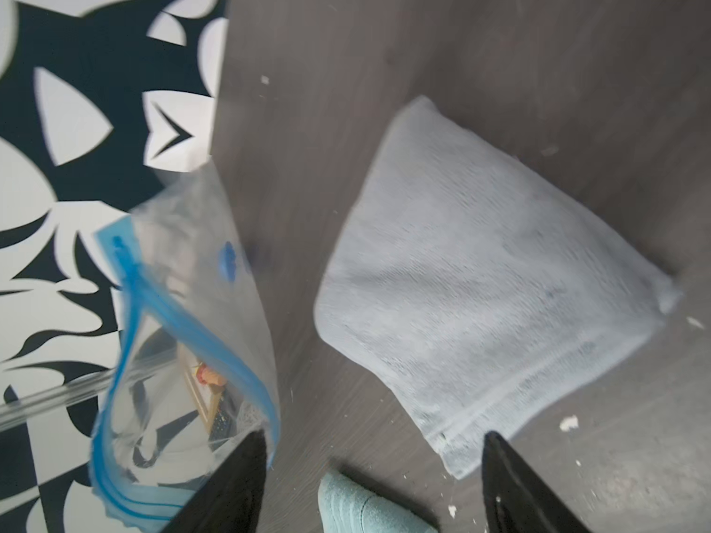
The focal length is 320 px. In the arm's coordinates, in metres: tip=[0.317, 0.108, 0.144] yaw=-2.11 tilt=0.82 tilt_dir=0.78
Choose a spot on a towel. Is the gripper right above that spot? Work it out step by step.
Towel: pixel (487, 295)
Going straight down, the gripper lands at: (527, 327)
Gap right in the image ≈ -0.023 m
Gap up in the image ≈ 0.012 m
Image right, in the arm's axes = (cos(yaw), sin(yaw)) = (cos(-2.11), sin(-2.11)) = (-0.513, -0.858)
Image up, in the arm's axes = (-sin(yaw), cos(yaw)) = (0.858, -0.513)
Move = gap right * image right + gap up * image up = -0.023 * (-0.513, -0.858) + 0.012 * (0.858, -0.513) = (0.022, 0.014) m
Target = tip + move = (0.317, 0.108) + (0.022, 0.014) = (0.339, 0.122) m
Distance to move = sqrt(0.022^2 + 0.014^2) = 0.026 m
Lined up (within 0.02 m)? 0.026 >= 0.02, so no
